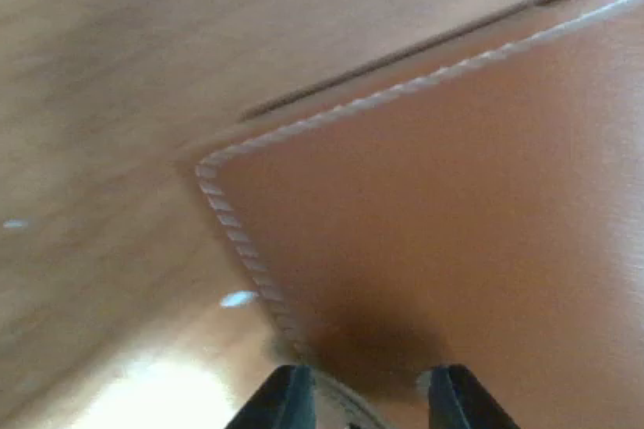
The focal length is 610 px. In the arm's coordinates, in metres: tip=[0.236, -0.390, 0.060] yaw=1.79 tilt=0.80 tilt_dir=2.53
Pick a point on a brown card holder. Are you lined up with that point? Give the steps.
Brown card holder: at (506, 200)
Going straight down, the gripper lands at: (362, 401)
Gap right in the image: about 0.006 m
Gap up in the image: about 0.031 m
Image right, in the arm's axes = (cos(yaw), sin(yaw)) = (cos(1.79), sin(1.79)) = (-0.217, 0.976)
Image up, in the arm's axes = (-sin(yaw), cos(yaw)) = (-0.976, -0.217)
Move = gap right * image right + gap up * image up = 0.006 * (-0.217, 0.976) + 0.031 * (-0.976, -0.217) = (-0.032, -0.001) m
New position = tip + move = (0.236, -0.390) + (-0.032, -0.001) = (0.204, -0.391) m
Distance to move = sqrt((-0.032)^2 + (-0.001)^2) = 0.032 m
Lined up (within 0.02 m)? 0.032 >= 0.02, so no
